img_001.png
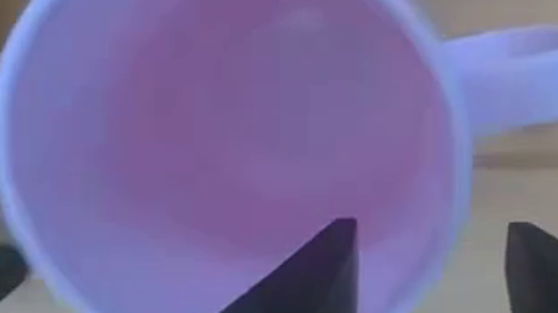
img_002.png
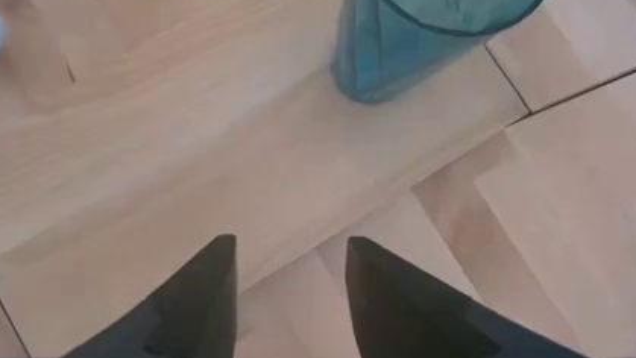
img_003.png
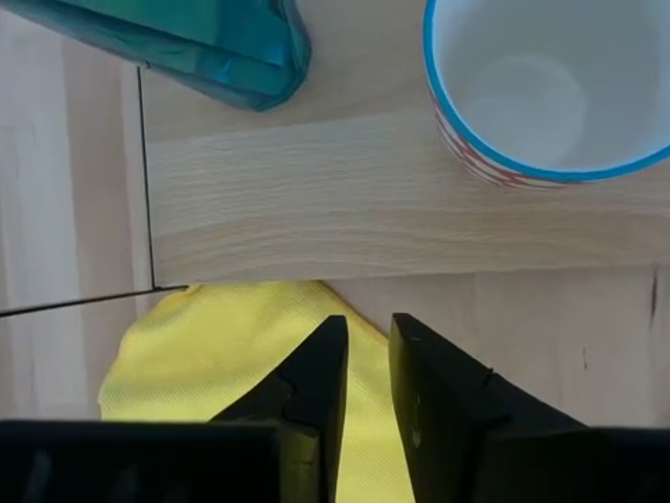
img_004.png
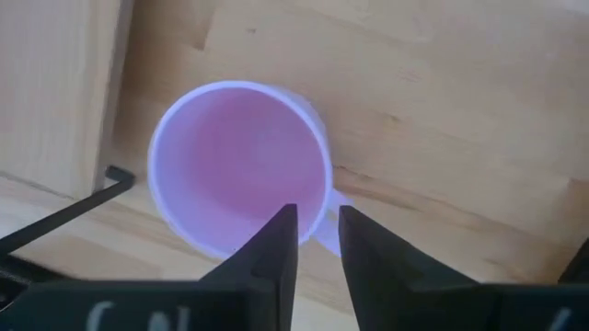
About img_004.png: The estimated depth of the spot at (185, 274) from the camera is 255 mm.
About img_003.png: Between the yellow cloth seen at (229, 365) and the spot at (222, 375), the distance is 8 mm.
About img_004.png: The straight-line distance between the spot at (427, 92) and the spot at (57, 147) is 244 mm.
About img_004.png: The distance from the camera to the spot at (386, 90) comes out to 201 mm.
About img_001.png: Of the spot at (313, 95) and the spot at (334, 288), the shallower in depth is the spot at (334, 288).
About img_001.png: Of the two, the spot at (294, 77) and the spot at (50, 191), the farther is the spot at (294, 77).
